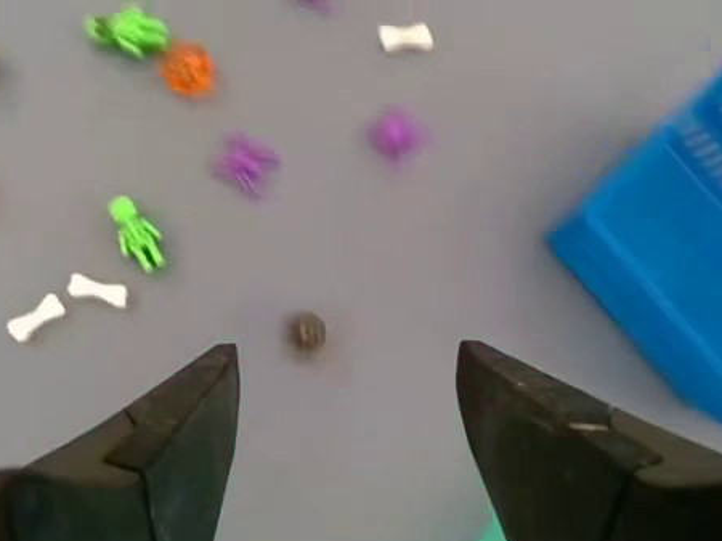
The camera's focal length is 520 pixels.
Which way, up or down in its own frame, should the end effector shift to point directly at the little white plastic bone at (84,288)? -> down
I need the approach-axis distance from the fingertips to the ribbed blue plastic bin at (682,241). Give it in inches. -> 6.5
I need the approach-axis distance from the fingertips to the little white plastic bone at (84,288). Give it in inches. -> 4.8
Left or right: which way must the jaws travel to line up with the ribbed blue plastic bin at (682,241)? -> right
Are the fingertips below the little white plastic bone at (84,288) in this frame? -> yes
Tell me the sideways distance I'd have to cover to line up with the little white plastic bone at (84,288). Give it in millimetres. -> 107 left
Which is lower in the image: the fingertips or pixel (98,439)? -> pixel (98,439)
